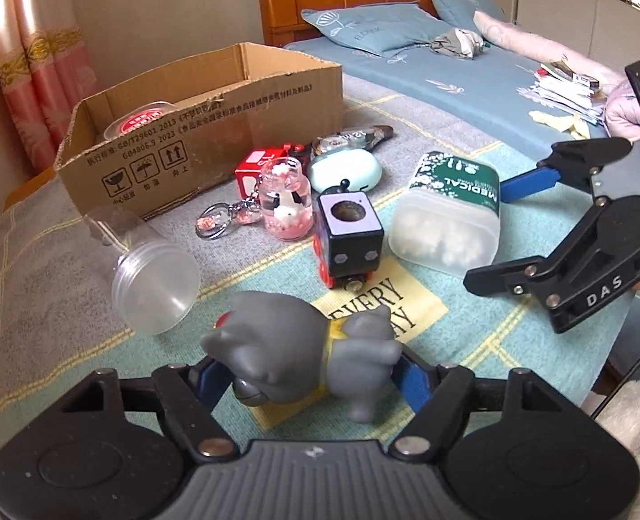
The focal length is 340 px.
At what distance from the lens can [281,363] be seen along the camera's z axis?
110 millimetres

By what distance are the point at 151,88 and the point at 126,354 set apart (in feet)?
1.237

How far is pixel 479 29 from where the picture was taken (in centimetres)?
129.8

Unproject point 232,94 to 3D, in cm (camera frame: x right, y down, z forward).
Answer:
(-6.6, -12.6, 22.6)

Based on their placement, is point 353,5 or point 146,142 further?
point 353,5

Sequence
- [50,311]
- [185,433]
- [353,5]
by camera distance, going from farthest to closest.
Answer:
[353,5], [50,311], [185,433]

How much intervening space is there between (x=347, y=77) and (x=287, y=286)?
0.400 metres

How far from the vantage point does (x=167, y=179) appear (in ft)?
0.784

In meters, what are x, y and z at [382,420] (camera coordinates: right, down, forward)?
(0.029, 0.074, 0.141)

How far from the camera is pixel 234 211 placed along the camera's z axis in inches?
9.19

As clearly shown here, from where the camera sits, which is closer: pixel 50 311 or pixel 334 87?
pixel 50 311

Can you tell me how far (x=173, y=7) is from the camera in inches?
36.36

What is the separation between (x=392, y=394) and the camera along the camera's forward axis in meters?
0.149

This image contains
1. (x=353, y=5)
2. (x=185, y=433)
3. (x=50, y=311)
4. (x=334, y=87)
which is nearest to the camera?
(x=185, y=433)

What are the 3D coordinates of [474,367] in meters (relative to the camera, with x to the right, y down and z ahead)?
(0.081, 0.056, 0.155)

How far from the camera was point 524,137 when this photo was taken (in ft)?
1.857

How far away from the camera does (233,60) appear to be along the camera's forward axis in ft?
1.372

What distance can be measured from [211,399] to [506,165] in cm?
32.1

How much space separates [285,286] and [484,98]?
783 millimetres

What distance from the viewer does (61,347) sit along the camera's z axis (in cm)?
16.7

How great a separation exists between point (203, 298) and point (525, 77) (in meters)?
1.237

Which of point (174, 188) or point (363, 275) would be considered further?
point (174, 188)

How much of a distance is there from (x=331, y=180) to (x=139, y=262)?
14.6cm
